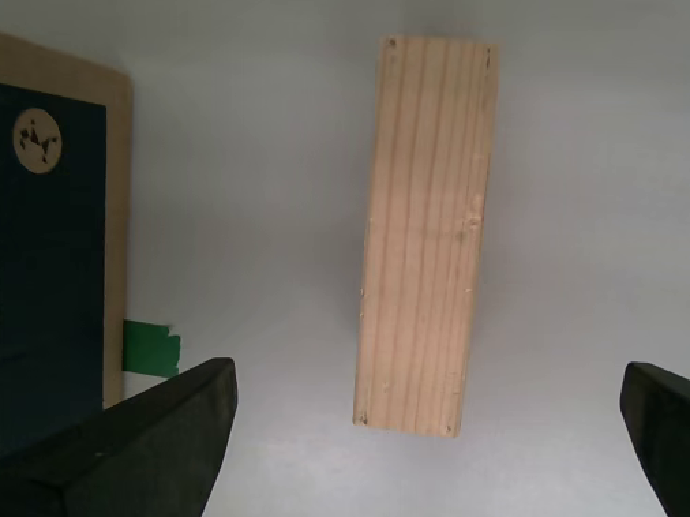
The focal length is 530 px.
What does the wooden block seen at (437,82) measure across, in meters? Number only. 0.034
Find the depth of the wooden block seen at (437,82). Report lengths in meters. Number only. 0.155
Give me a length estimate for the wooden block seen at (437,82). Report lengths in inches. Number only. 4.8
